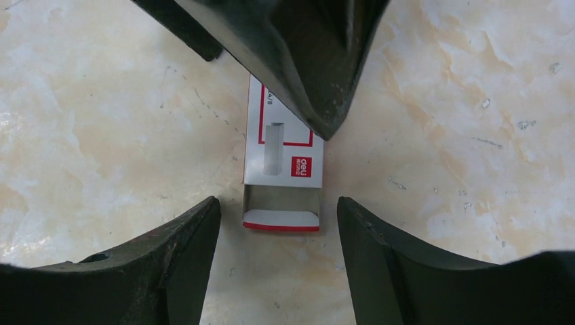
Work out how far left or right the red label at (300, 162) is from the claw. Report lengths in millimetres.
Right: 10 millimetres

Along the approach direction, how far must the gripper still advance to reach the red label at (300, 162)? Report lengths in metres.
0.014 metres

